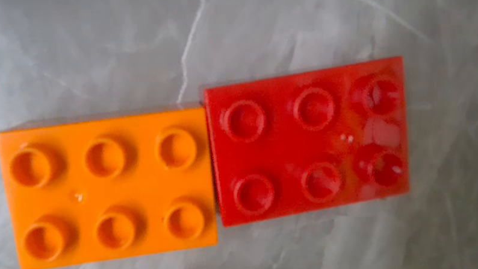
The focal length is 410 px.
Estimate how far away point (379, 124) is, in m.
0.097
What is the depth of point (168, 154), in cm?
9.4
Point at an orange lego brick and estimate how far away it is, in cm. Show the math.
Position in the image: (108, 183)
Opposite edges: (9, 202), (211, 173)
Apparent span = sqrt((211 - 9)^2 + (202 - 173)^2) = 204 px
Actual span: about 4.7 cm
Depth = focal length * actual span / apparent span = 410 * 4.7 / 204 = 9.4 cm
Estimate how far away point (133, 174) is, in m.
0.094
